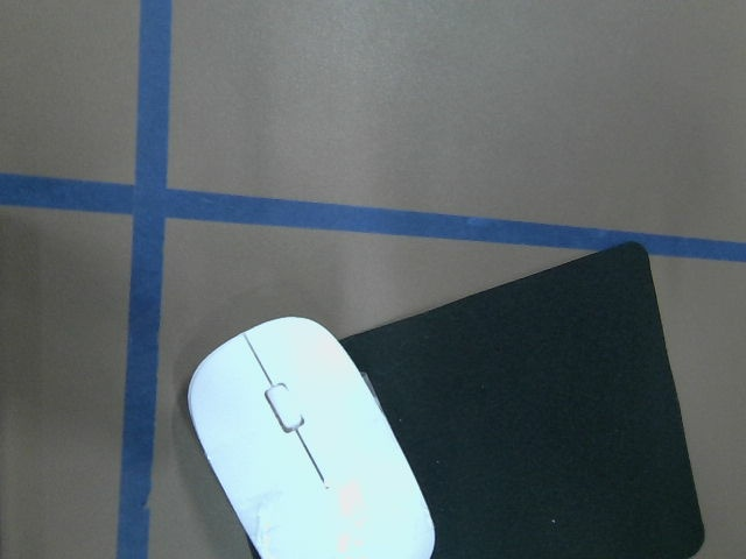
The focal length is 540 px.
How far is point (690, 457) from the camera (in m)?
0.272
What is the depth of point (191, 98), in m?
0.188
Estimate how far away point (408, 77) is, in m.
0.215
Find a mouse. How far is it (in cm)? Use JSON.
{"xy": [307, 459], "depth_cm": 17.9}
